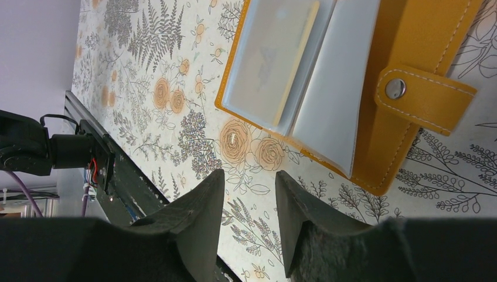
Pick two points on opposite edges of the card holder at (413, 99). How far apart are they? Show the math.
Physical size ≈ 4.9 cm
Edges: (363, 88), (469, 103)
Apparent size = √((469 − 363)² + (103 − 88)²) = 107 px
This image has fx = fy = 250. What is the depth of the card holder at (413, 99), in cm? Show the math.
Depth = focal length × physical size / apparent size = 250 × 4.9 / 107 = 11.4 cm
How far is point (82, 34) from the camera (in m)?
0.57
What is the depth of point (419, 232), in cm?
3.2
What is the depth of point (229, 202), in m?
0.23
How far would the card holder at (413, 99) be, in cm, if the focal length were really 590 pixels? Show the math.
Depth = focal length × physical size / apparent size = 590 × 4.9 / 107 = 27.0 cm
